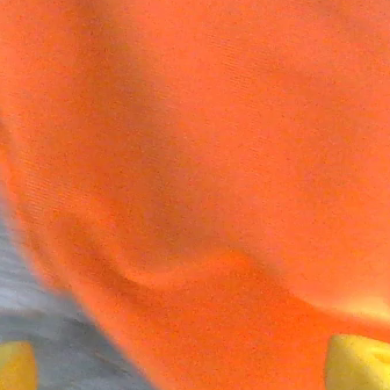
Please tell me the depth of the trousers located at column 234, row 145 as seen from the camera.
0.188 m

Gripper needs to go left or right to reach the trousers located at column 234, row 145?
right

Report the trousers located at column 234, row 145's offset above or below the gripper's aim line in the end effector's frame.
up: 0.008 m

